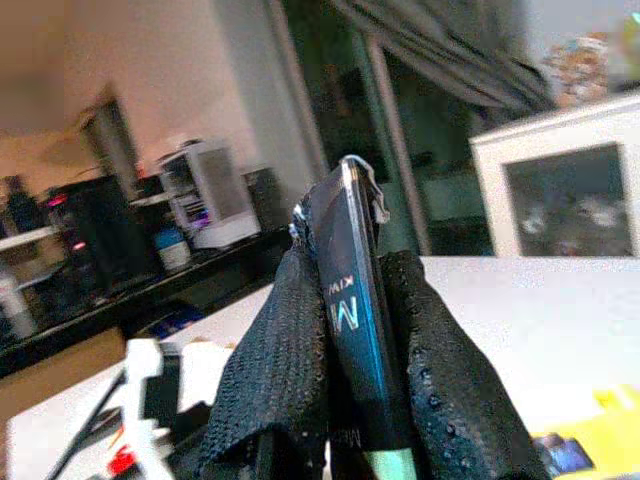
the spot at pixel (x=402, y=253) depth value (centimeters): 8.5
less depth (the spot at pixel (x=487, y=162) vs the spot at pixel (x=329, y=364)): spot at pixel (x=329, y=364)
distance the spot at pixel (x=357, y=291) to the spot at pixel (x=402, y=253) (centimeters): 2.3
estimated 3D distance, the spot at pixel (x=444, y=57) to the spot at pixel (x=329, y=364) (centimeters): 141.9
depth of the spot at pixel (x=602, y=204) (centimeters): 95.6
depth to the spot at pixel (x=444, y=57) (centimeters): 129.4
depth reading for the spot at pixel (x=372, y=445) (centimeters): 6.1
